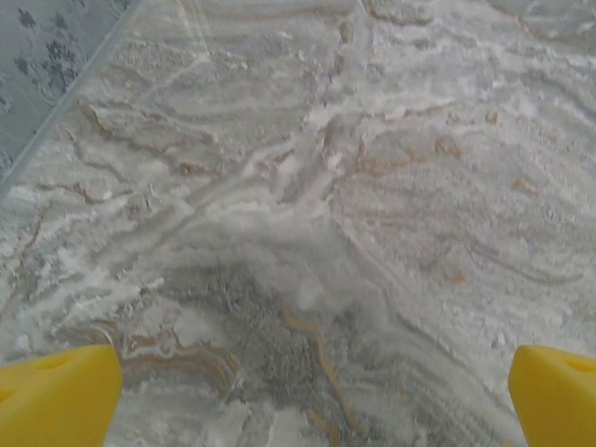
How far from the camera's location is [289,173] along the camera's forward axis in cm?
21.4

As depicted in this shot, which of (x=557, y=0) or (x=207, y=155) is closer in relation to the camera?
(x=207, y=155)

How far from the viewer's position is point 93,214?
21.3cm

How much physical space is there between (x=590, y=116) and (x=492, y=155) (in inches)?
2.49

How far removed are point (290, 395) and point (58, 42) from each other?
1.059ft

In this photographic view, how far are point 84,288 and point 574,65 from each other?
0.299 metres

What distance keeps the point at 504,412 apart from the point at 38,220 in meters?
0.239

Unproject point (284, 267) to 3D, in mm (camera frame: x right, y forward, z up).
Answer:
(-6, 188, -21)

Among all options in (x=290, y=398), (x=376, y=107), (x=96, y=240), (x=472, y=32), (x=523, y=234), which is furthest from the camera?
(x=472, y=32)

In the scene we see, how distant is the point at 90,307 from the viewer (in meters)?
0.188

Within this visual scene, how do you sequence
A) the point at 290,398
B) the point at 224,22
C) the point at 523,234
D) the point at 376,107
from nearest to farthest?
1. the point at 290,398
2. the point at 523,234
3. the point at 376,107
4. the point at 224,22

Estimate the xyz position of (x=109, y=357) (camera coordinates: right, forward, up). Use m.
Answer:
(-0.043, 0.092, -0.031)

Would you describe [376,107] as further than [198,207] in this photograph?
Yes

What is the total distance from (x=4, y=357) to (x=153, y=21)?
0.779ft

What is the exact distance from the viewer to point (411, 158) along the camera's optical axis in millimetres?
211

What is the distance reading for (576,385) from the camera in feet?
0.229

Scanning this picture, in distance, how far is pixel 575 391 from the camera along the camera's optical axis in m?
0.070

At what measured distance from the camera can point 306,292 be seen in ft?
0.594

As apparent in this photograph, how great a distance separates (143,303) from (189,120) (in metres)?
0.112

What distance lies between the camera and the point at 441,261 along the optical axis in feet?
0.596

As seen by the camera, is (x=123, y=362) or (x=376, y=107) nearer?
(x=123, y=362)

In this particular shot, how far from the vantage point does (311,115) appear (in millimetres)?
232

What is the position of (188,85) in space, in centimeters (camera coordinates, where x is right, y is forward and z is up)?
(-7.0, 25.5, 8.8)
